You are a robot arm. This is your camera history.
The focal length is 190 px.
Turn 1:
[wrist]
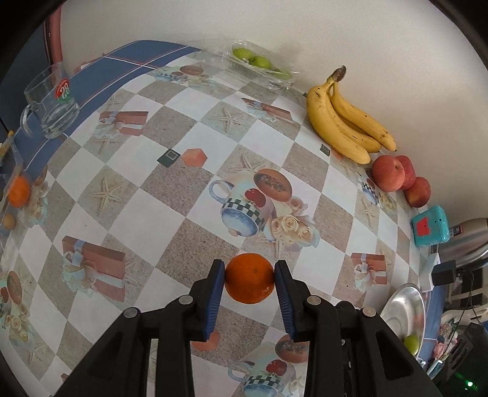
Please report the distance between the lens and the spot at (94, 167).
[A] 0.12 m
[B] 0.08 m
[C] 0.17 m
[C] 0.17 m
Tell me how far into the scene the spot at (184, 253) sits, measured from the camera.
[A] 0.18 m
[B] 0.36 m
[A] 0.18 m
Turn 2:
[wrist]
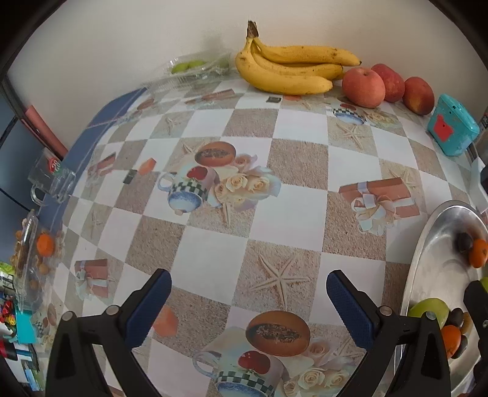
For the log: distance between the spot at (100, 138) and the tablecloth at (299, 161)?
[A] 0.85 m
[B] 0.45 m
[B] 0.45 m
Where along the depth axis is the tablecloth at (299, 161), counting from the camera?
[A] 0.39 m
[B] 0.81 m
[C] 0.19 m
[C] 0.19 m
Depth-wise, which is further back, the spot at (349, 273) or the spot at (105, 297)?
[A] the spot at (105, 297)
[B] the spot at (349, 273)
[A] the spot at (105, 297)
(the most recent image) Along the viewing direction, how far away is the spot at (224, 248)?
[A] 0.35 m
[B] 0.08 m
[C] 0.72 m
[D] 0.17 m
[D] 0.17 m
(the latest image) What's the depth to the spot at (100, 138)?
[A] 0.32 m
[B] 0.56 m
[A] 0.32 m
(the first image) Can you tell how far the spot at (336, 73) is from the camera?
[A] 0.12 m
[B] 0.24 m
[B] 0.24 m
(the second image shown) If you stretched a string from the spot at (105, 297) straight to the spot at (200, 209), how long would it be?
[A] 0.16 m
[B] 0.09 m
[A] 0.16 m
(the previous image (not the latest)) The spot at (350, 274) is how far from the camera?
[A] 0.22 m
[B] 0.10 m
[A] 0.22 m
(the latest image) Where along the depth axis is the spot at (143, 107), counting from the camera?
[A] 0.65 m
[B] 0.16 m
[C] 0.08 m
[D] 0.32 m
[D] 0.32 m
